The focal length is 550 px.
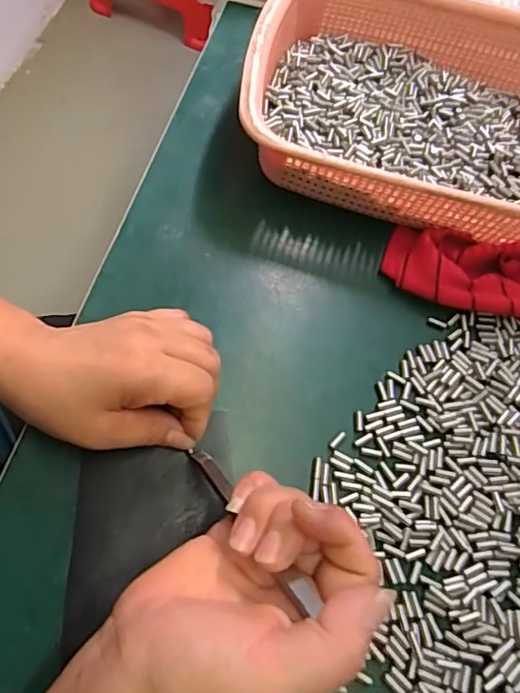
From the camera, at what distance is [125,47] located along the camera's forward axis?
1.40 metres

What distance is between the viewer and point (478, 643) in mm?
341

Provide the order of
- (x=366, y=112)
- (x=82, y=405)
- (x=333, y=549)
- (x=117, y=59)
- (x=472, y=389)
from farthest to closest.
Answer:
(x=117, y=59) → (x=366, y=112) → (x=472, y=389) → (x=82, y=405) → (x=333, y=549)

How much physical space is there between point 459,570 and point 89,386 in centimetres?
24.1

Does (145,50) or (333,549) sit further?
(145,50)

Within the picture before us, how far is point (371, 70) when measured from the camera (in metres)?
0.47

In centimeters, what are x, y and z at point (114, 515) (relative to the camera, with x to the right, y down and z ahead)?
(-8.8, 9.8, 33.3)

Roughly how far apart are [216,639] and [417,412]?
0.21 meters

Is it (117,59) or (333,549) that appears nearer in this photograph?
(333,549)

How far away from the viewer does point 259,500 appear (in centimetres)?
27.5

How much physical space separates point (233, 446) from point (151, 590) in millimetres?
117

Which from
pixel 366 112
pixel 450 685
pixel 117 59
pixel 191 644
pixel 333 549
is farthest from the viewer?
pixel 117 59

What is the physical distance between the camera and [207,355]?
332mm

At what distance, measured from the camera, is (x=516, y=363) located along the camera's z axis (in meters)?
0.41

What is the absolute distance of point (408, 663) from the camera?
331 millimetres

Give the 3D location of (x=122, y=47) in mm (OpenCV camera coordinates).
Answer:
(-385, -839, 1406)

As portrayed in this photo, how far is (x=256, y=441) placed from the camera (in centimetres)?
36.3

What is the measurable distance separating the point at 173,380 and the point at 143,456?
0.232ft

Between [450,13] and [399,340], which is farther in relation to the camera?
[450,13]

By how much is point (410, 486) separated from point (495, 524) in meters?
0.06

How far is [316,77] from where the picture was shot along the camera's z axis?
444 millimetres

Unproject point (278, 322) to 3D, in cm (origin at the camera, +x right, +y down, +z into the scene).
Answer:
(1.1, -2.0, 39.3)

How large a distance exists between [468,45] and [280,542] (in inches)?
17.94
